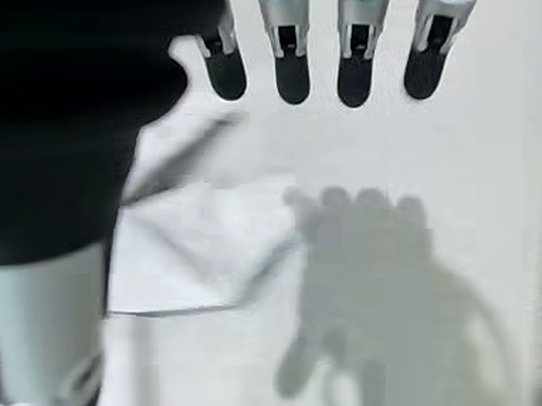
relative depth the spot at <467, 24> wrt the spot at <10, 386> (millimetres): 193
depth of the spot at <515, 81> (millimetres): 269
depth to the spot at <206, 138> (millimetres): 340
depth to the spot at <26, 402> (millimetres): 91
Euclidean the spot at <423, 379>–the spot at <10, 386> (millimetres): 260
